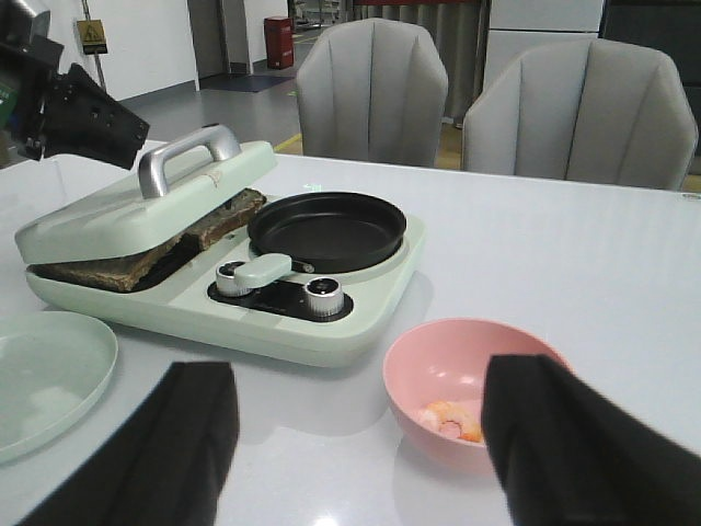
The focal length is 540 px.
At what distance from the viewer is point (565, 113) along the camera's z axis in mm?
1267

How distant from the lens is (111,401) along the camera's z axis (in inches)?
17.23

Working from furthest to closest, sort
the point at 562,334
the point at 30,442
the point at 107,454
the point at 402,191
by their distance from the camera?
the point at 402,191 > the point at 562,334 > the point at 30,442 > the point at 107,454

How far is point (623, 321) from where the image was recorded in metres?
0.531

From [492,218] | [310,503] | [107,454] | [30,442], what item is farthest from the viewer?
[492,218]

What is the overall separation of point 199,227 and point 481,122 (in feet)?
2.894

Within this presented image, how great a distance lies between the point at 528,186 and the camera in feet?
2.812

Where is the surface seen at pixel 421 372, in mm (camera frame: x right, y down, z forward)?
(57, 94, 417)

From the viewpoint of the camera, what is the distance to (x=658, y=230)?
71.1cm

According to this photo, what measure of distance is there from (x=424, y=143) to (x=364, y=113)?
24.1cm

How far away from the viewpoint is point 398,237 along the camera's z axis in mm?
518

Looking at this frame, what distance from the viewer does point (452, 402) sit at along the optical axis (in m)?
0.412

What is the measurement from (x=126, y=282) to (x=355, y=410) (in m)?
0.226

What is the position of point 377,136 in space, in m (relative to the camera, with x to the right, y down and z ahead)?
(0.102, -0.392, 1.857)

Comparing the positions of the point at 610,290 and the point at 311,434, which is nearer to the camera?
the point at 311,434

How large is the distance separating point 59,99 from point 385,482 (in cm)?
38.9

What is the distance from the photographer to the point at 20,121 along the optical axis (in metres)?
0.435

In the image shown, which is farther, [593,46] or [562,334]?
[593,46]

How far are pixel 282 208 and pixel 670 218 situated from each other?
536 mm

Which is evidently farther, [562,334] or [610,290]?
[610,290]

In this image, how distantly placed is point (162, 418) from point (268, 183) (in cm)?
82.3

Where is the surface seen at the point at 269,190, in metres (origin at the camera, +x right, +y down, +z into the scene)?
(-0.125, -0.097, 0.865)

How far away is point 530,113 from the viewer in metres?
1.277
